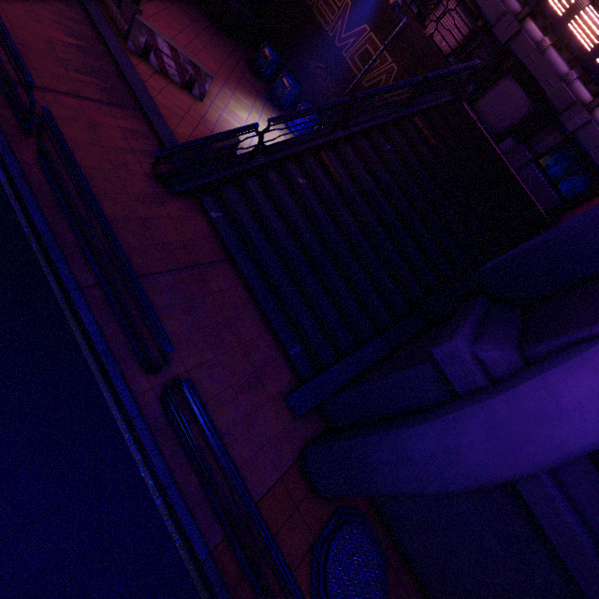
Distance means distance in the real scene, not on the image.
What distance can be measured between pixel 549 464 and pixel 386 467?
227cm

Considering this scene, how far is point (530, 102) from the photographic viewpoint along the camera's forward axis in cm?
1393

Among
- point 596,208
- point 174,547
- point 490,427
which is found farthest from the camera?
point 596,208

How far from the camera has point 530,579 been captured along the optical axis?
5418 mm

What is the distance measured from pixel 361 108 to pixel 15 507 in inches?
648

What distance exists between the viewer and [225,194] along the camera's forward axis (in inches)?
331

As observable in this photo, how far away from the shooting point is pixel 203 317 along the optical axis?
669 cm

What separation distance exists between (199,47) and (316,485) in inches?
633

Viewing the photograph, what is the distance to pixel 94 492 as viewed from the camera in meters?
4.43

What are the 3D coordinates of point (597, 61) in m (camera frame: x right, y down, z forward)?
(11.76, -9.40, 11.82)

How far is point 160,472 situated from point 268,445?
213 cm

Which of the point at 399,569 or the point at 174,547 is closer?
the point at 174,547

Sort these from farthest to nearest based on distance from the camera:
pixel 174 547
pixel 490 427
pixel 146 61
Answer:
pixel 146 61 → pixel 174 547 → pixel 490 427

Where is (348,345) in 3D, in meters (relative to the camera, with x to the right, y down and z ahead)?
(1.32, 1.25, 8.06)

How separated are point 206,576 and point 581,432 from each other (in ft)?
19.1

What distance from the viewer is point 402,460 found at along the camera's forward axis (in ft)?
15.9

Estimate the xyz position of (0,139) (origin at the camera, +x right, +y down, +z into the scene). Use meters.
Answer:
(-5.69, -3.03, 5.70)

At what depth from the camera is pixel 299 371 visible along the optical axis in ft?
24.8

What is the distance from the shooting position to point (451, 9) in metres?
11.1

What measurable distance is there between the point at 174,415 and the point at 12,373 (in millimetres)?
2434

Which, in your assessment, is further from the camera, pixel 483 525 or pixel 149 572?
pixel 483 525

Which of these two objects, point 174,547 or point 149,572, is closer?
point 149,572

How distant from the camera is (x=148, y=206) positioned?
7.13 meters
